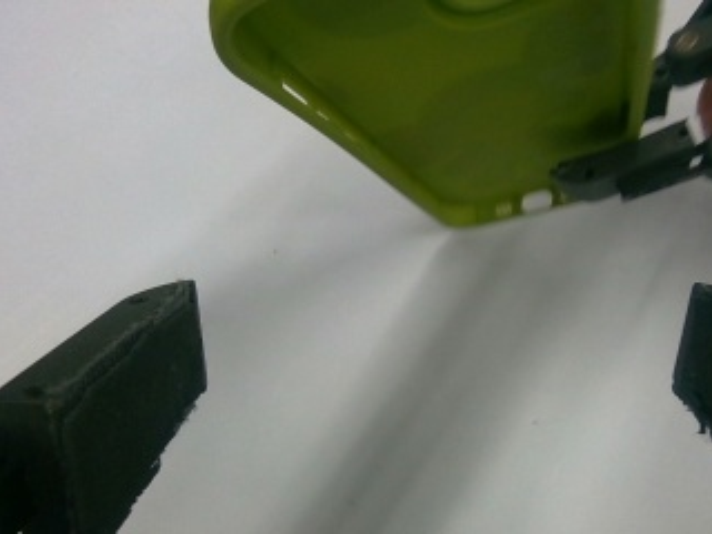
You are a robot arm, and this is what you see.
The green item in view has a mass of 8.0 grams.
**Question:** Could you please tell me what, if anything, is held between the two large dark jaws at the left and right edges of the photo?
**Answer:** Nothing; they are open.

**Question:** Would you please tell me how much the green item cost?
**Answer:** I can't tell its price from the photo.

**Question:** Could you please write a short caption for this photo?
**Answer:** A green case with cutouts along its edge is seen above a plain white surface, with dark gripper jaws at the sides.

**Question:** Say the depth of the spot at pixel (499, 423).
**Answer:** 0.176 m

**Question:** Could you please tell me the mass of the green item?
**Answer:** The green item has a mass of 8.0 grams.

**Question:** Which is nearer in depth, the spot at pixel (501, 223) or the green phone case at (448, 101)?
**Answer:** the green phone case at (448, 101)

